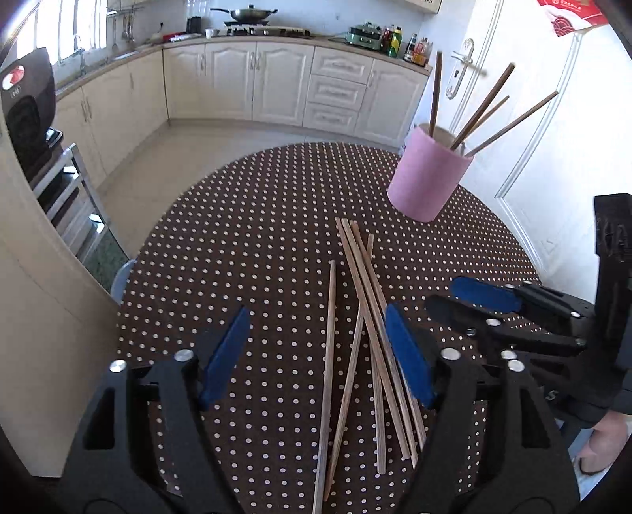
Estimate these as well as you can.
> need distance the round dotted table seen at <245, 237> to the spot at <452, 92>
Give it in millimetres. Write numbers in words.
Eight hundred millimetres.
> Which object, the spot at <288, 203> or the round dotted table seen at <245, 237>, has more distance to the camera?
The spot at <288, 203>.
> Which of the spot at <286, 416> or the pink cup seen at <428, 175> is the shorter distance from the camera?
The spot at <286, 416>.
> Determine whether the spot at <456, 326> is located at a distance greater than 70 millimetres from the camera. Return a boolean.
True
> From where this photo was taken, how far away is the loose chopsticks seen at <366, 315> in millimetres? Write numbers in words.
One hundred ninety-five millimetres.
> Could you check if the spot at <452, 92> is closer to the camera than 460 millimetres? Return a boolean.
False
